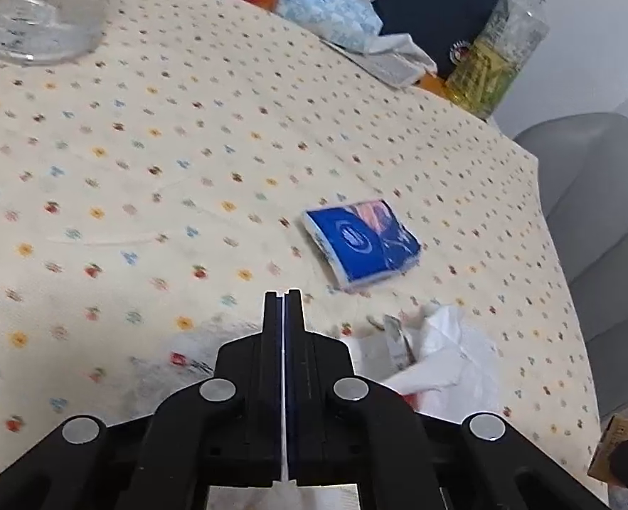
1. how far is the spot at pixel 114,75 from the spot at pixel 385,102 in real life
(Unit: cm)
30.7
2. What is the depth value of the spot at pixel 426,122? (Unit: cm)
49.9
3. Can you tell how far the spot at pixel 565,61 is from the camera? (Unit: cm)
91.2
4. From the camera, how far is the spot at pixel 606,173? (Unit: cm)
61.8
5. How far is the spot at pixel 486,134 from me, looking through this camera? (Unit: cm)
55.7
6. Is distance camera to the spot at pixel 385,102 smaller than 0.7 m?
yes
